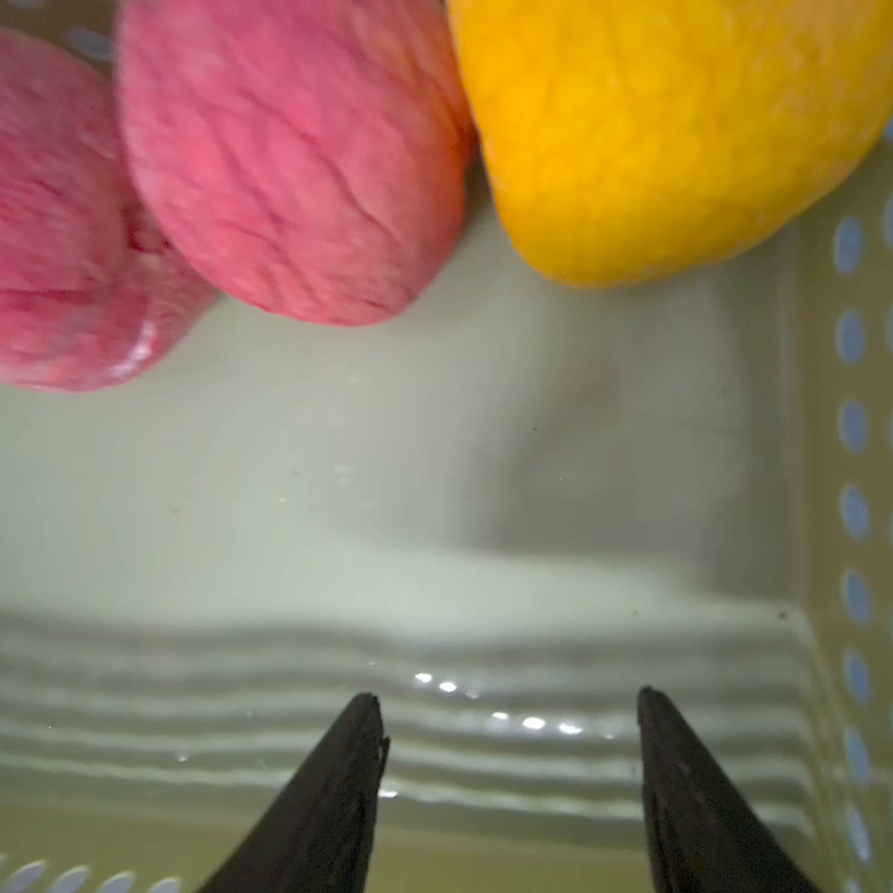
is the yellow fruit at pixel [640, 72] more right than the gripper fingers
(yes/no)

Yes.

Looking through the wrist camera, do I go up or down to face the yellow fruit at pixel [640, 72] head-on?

Up.

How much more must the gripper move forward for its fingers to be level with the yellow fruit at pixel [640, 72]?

8mm.

